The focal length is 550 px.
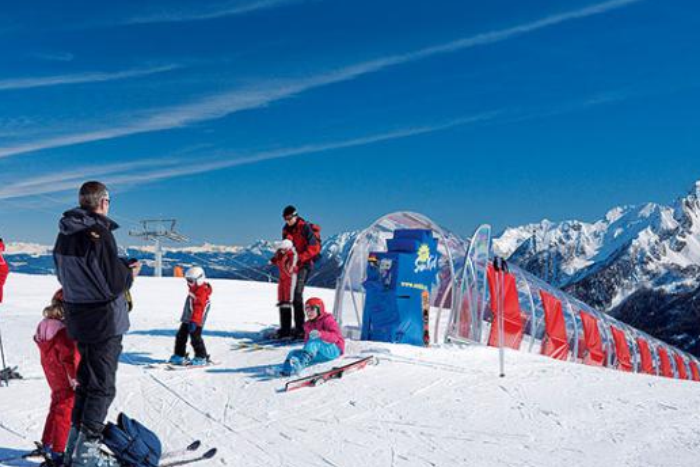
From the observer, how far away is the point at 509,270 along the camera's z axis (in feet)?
47.7

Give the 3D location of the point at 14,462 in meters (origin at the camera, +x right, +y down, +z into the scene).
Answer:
(-2.75, 1.88, 4.13)

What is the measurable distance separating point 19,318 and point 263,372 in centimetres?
812

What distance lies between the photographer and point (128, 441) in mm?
3885

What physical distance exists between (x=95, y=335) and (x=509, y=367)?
660 centimetres

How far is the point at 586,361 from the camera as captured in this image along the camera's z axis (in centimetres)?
1636

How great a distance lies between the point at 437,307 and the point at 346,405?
17.0 ft

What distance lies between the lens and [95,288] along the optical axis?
3.55 m

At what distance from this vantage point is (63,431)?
403 centimetres

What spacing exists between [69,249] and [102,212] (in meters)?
0.39

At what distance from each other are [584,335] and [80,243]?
15.6m

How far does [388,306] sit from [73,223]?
23.5 ft

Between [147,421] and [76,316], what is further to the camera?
[147,421]

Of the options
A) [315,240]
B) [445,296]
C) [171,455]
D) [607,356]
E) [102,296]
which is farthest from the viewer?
[607,356]

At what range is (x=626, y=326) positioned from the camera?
2014 centimetres

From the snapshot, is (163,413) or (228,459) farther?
(163,413)

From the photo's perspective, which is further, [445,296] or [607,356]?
[607,356]

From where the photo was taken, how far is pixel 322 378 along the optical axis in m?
6.98

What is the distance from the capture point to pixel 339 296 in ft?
39.0

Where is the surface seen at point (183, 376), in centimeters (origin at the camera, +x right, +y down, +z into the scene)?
(-233, 202, 739)

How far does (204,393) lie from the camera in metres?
6.61

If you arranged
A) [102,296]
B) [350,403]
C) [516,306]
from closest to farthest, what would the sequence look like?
1. [102,296]
2. [350,403]
3. [516,306]

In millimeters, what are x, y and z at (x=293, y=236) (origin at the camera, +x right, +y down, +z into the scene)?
(-1015, 78, 9778)
